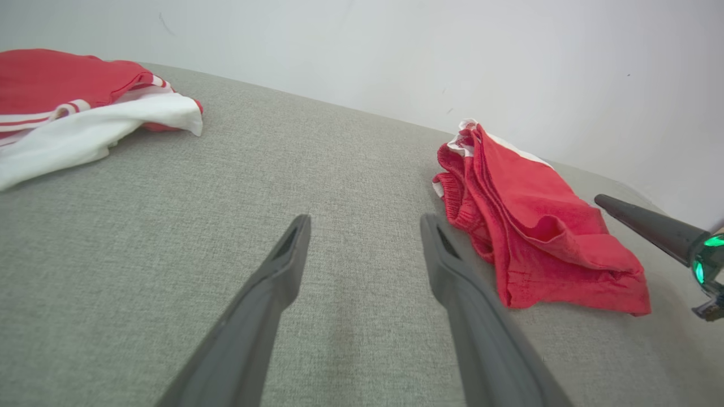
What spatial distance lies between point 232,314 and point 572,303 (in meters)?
0.246

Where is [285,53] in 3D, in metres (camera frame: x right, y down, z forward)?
(-0.135, -0.262, 0.509)

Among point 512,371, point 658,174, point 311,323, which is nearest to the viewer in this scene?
point 512,371

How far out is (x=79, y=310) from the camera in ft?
0.403

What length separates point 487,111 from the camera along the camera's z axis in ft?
2.013

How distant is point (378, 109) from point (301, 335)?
518mm

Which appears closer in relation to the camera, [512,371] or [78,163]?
[512,371]

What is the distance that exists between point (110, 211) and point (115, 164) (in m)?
0.046

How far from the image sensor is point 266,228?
0.180m

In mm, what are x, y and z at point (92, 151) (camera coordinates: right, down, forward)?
(-174, -29, 175)

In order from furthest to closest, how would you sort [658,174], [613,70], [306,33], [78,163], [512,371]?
[658,174], [613,70], [306,33], [78,163], [512,371]

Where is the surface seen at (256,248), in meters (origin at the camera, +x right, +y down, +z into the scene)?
(-0.062, 0.032, 0.168)

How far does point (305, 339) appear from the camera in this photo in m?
0.141

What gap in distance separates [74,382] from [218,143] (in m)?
0.175

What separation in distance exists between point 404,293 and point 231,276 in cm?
10.2

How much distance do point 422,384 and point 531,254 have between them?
119mm

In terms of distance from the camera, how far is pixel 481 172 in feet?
0.713

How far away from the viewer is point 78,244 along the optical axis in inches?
5.60

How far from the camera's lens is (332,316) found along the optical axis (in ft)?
0.499

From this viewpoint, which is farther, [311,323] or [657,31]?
[657,31]

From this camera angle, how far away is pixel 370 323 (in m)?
0.155

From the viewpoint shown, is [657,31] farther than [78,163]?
Yes

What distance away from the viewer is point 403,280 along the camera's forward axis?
17.9 centimetres
